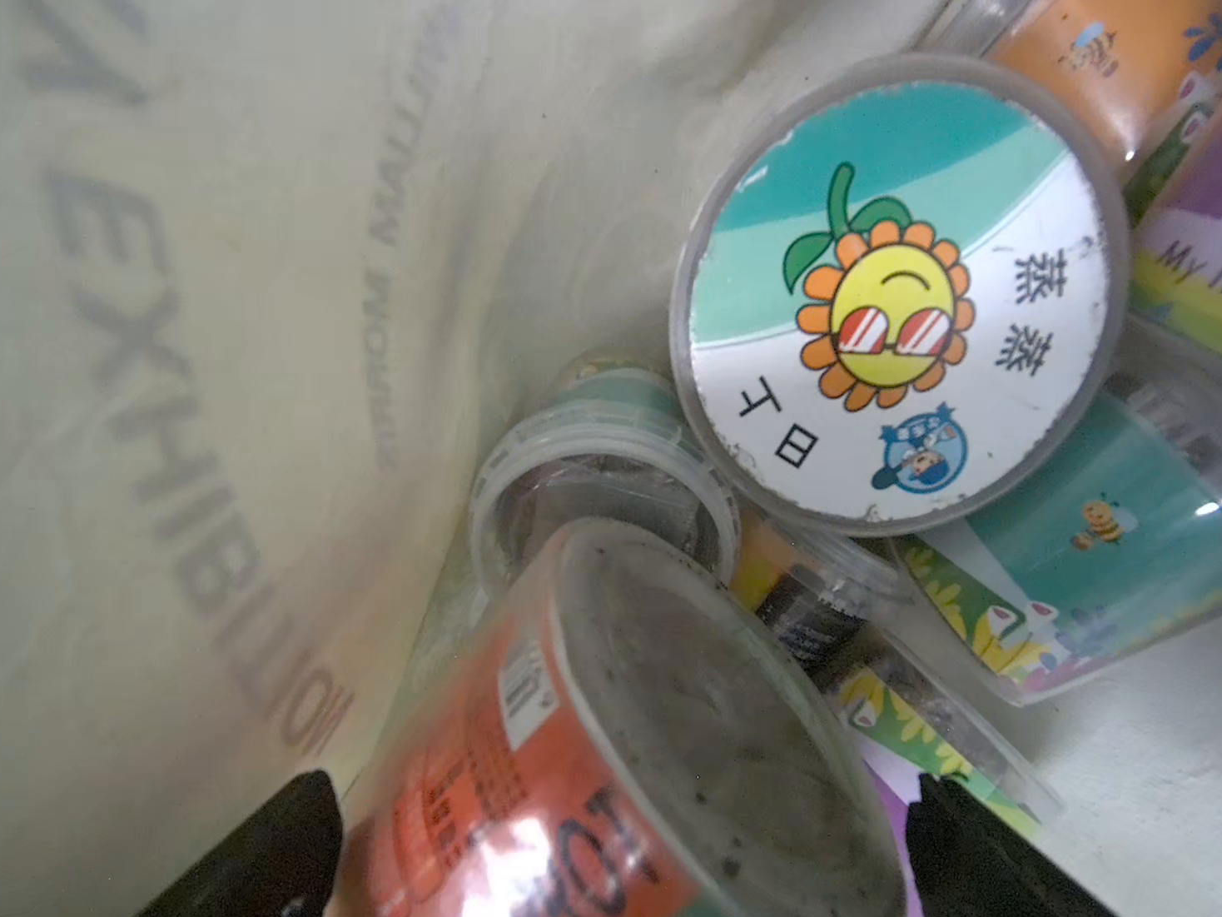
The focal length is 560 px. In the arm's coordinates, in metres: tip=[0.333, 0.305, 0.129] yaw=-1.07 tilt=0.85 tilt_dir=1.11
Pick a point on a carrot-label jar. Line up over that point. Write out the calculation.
Carrot-label jar: at (623, 830)
Going straight down, the gripper lands at: (632, 814)
Error right in the picture: about 0.014 m
Error up in the picture: about 0.006 m, ignoring height (the point only appears below the landing spot because of the viewpoint)
Picture right, in the arm's axes = (cos(yaw), sin(yaw)) = (cos(-1.07), sin(-1.07)) = (0.480, -0.877)
Picture up, in the arm's axes = (-sin(yaw), cos(yaw)) = (0.877, 0.480)
Move = error right * picture right + error up * picture up = 0.014 * (0.480, -0.877) + 0.006 * (0.877, 0.480) = (0.012, -0.009) m
Target = tip + move = (0.333, 0.305) + (0.012, -0.009) = (0.345, 0.296) m
Length of the move = sqrt(0.012^2 + (-0.009)^2) = 0.015 m
Lined up before moving (within 0.02 m)? 0.015 < 0.02, so yes
